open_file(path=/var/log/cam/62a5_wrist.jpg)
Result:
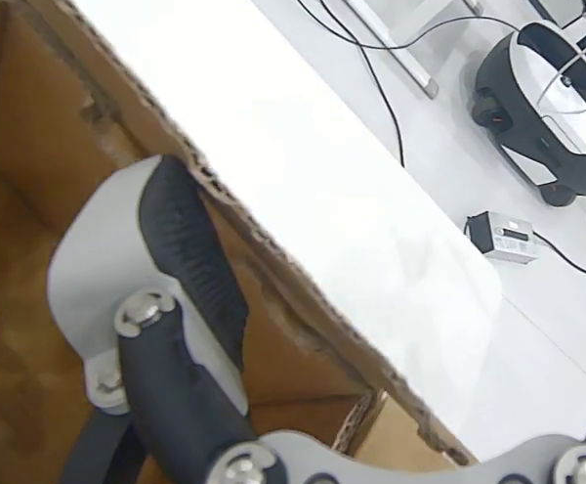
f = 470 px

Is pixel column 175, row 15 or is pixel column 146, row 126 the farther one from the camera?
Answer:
Pixel column 175, row 15.
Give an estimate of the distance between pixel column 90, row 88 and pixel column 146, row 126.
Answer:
2.6 centimetres.
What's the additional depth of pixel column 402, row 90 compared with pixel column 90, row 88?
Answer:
132.2 centimetres.
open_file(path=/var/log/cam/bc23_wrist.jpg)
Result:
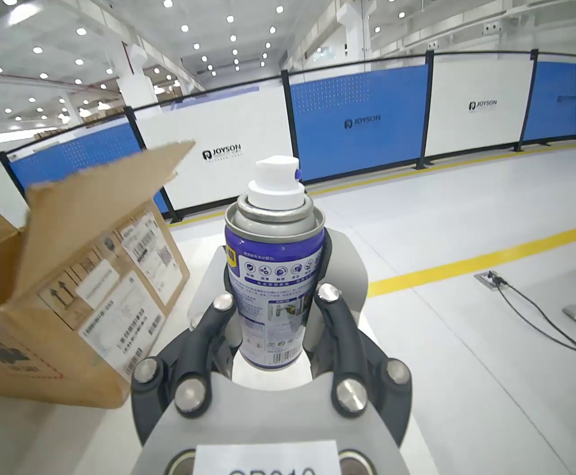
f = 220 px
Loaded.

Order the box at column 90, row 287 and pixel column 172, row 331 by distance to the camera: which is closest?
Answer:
The box at column 90, row 287.
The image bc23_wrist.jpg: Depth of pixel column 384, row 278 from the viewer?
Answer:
117.4 centimetres.
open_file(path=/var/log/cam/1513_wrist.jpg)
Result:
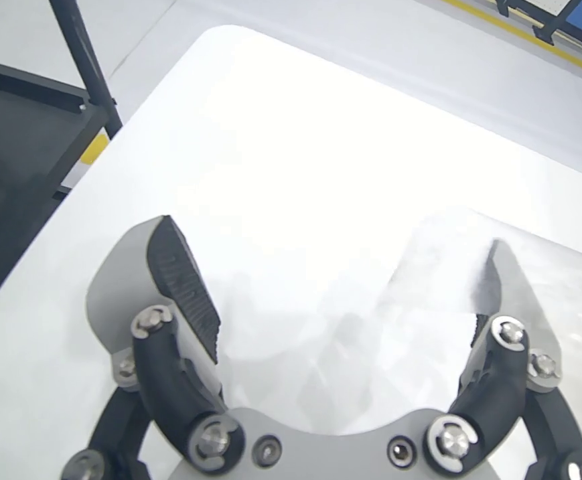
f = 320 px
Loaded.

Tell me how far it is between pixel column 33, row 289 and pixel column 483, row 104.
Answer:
159.2 centimetres.
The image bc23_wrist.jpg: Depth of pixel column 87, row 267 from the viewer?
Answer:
22.1 centimetres.
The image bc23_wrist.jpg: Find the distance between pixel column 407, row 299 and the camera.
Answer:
102.9 centimetres.
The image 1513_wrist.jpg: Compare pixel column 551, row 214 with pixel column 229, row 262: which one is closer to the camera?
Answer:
Pixel column 229, row 262.
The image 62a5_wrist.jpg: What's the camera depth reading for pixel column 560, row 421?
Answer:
146.2 centimetres.
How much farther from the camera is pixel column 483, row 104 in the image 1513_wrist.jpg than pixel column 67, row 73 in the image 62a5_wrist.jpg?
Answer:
106.9 centimetres.
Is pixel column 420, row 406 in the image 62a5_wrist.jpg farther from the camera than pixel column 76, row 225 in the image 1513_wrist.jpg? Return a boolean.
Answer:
True
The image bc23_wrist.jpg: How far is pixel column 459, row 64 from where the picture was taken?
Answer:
209.9 centimetres.
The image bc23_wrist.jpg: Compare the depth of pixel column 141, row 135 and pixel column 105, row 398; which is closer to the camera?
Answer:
Pixel column 105, row 398.
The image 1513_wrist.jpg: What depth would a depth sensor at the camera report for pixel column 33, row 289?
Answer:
16.6 centimetres.
